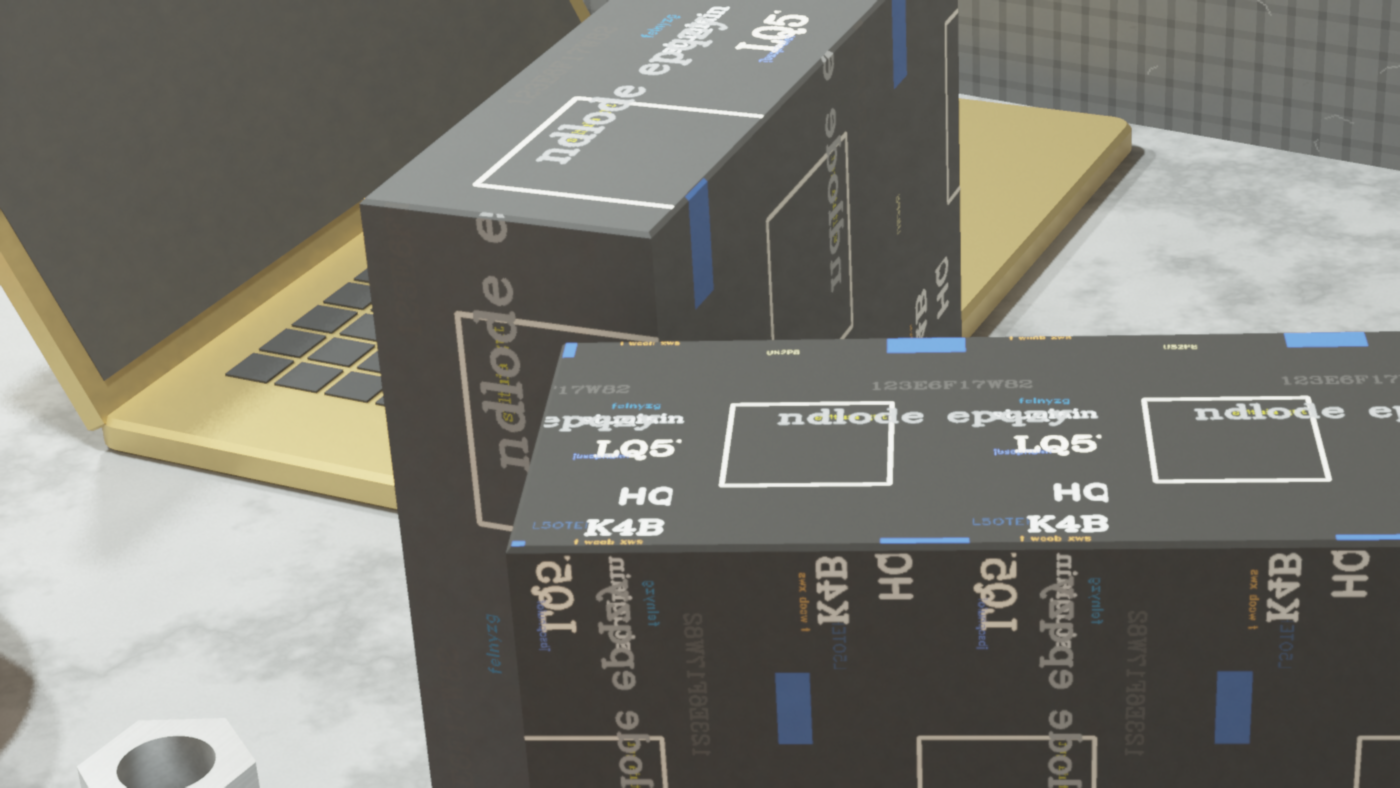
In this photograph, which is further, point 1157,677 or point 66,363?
point 66,363

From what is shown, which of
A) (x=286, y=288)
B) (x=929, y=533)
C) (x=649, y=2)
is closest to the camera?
(x=929, y=533)

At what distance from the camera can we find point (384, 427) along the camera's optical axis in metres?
0.83

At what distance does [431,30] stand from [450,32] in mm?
11

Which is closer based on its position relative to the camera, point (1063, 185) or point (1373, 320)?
point (1373, 320)

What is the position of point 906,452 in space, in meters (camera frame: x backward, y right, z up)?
(-0.402, 0.031, -0.009)

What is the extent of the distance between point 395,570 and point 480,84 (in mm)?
312

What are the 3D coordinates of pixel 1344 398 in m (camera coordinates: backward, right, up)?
(-0.409, 0.098, -0.001)

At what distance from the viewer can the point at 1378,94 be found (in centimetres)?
98.0

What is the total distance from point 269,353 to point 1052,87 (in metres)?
0.35

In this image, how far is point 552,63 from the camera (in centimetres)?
53.4

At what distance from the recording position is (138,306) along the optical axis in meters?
0.87

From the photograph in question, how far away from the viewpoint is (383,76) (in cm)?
99.3

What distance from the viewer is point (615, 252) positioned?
1.518 feet

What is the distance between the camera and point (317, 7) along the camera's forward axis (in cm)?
97.5

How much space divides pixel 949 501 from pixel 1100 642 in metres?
0.03

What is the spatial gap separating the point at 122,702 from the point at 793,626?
379mm

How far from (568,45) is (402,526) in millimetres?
105

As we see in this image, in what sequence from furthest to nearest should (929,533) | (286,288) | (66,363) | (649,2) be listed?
(286,288)
(66,363)
(649,2)
(929,533)

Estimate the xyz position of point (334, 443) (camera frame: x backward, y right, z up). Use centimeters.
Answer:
(-82.1, -11.1, -1.5)

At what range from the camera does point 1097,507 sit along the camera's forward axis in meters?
0.39

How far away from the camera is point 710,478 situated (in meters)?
0.40
